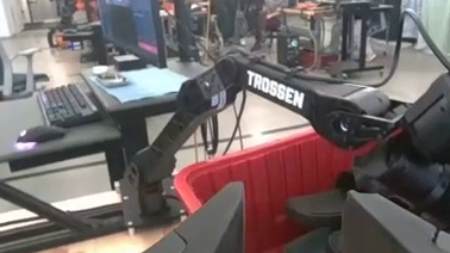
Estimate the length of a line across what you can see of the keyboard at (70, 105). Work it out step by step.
Real size: about 15.2 cm
Endpoints: (42, 112), (90, 101)
Size in pixels = sqrt((90 - 42)^2 + (112 - 101)^2) = 49 px
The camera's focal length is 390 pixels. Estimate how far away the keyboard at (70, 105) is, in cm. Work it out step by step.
Depth = focal length * real size / size in pixels = 390 * 15.2 / 49 = 121.0 cm
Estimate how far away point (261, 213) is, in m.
0.669
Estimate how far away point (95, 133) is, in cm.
112.0
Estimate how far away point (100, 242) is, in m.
0.754
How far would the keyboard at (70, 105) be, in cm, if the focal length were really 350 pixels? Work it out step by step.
Depth = focal length * real size / size in pixels = 350 * 15.2 / 49 = 108.6 cm
